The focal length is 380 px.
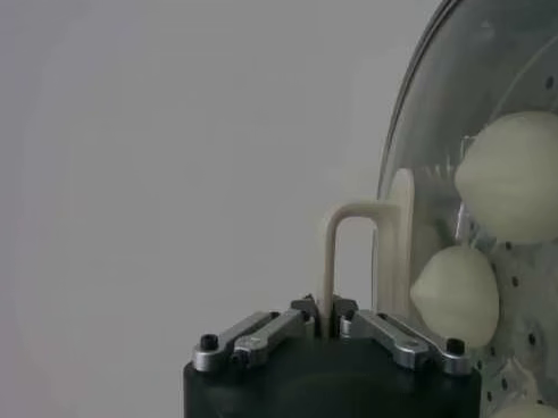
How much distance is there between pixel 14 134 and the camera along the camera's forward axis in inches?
19.96

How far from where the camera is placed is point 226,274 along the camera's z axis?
1.667 ft

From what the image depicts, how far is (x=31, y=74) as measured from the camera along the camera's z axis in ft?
1.651

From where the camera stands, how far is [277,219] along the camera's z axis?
506 millimetres

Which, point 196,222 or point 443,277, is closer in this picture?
point 443,277

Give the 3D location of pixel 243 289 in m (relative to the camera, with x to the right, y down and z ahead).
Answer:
(-0.046, 0.108, 0.508)

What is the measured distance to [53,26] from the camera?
0.501 metres

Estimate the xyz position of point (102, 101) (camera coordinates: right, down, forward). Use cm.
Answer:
(-22.8, -13.9, 50.3)

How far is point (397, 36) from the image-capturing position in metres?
0.497

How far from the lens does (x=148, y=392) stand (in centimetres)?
51.1

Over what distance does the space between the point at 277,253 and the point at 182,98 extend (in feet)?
0.794

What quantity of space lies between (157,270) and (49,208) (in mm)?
162

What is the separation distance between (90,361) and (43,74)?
38.0cm

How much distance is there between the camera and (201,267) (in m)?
0.509

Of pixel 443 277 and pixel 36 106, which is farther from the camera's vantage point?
pixel 36 106

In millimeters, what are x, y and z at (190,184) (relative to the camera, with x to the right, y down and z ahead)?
(-116, -32, 507)

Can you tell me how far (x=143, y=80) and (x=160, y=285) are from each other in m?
0.272

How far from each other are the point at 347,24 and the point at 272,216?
278 mm

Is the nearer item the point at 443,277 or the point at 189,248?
the point at 443,277

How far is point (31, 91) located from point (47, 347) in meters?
0.335

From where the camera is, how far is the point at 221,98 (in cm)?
50.4
